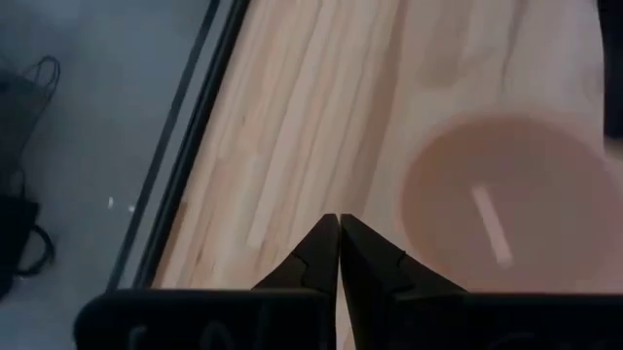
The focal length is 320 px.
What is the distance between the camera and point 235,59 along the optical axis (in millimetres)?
512

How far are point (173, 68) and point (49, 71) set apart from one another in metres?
1.248

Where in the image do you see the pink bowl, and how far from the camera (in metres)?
[507,216], 0.307 metres

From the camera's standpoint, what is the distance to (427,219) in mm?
299

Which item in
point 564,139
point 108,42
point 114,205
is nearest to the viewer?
point 564,139

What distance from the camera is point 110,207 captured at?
171.6 cm

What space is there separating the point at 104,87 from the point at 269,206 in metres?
2.168

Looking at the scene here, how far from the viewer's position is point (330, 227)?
9.3 centimetres

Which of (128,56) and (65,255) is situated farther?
(128,56)

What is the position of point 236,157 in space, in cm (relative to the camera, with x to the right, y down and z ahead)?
(-11.3, -3.0, 46.0)

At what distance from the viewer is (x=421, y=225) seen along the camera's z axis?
29.5cm

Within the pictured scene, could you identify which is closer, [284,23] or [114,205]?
[284,23]

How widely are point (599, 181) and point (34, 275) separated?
2.451m

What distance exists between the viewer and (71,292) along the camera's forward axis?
1651mm

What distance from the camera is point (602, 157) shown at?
0.249 m

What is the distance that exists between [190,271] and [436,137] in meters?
0.362

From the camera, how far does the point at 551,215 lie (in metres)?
0.286

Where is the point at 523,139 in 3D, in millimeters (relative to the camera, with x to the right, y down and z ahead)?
(192, -36, 286)
